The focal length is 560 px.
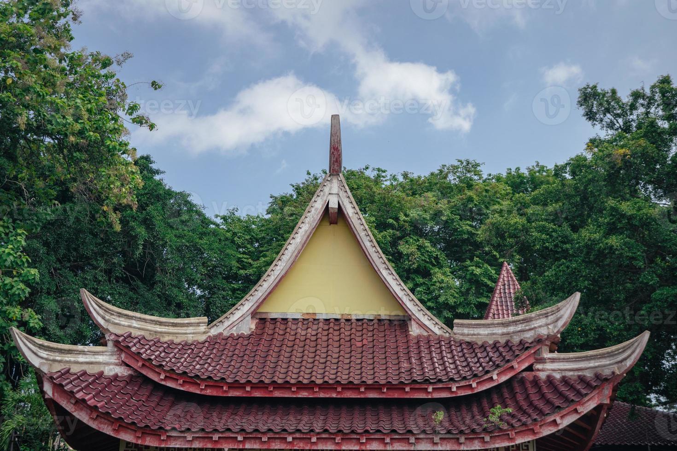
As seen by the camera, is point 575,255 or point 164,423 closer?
point 164,423

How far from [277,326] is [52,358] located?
3399 mm

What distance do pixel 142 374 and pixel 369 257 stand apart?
4003 millimetres

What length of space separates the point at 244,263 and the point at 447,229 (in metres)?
11.4

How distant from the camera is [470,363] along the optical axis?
27.1ft

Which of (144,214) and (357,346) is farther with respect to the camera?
(144,214)

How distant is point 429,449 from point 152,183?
21472mm

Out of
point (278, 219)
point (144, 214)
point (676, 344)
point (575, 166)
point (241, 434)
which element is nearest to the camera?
point (241, 434)

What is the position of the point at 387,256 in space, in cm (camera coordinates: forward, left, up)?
(2986, -261, -163)

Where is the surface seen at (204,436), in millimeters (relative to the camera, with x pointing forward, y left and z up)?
(7512, 1789, -2818)

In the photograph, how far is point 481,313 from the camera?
2761 cm

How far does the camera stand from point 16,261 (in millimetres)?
16250

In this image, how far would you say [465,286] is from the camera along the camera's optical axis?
27.5 m

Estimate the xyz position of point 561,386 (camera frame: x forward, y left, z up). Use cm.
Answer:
(771, -306, -222)

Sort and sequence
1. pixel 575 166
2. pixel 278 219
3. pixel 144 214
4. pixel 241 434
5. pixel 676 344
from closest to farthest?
pixel 241 434 < pixel 676 344 < pixel 575 166 < pixel 144 214 < pixel 278 219

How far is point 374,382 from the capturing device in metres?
7.93

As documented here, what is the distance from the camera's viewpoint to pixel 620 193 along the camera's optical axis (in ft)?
56.9

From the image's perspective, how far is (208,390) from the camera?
26.6 feet

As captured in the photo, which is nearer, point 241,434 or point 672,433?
point 241,434

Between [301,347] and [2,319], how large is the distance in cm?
1203

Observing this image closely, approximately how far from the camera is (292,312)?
974 centimetres

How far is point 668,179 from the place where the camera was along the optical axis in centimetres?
1652

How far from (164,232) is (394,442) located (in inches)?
754
